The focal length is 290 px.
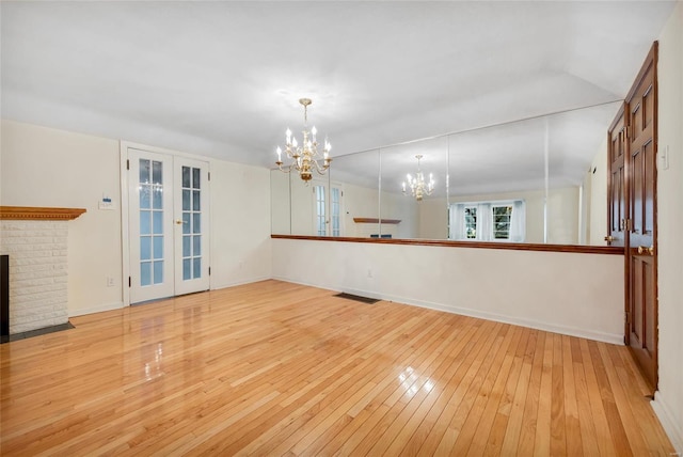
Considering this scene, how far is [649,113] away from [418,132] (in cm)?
223

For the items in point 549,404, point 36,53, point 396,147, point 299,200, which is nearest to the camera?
point 549,404

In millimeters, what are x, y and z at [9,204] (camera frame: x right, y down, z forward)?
(-3666, -265, 3193)

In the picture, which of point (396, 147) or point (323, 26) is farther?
point (396, 147)

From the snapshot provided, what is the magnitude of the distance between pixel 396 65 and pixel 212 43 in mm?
1438

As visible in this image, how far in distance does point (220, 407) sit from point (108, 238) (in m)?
3.29

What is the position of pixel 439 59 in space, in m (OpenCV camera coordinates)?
(0.78, -1.36, 2.32)

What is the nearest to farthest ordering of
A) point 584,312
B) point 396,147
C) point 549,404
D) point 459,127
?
point 549,404 → point 584,312 → point 459,127 → point 396,147

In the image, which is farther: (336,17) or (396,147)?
(396,147)

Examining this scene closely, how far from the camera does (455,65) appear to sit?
7.91ft

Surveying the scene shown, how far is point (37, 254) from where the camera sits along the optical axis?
323cm

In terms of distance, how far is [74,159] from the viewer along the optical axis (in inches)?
142

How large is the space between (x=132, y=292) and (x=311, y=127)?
3.40m

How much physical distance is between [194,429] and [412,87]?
10.3 ft

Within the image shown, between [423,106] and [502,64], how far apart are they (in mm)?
916

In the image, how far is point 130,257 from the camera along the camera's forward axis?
13.4 ft

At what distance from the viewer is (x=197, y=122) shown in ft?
12.2

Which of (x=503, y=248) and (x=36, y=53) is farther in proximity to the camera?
(x=503, y=248)

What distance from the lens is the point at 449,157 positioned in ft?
12.6

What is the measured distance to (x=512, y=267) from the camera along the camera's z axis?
10.9ft

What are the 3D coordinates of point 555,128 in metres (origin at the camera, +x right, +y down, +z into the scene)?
(2.29, -1.07, 3.11)

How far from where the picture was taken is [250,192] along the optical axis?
18.5 ft

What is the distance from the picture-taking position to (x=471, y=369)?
2.27 metres
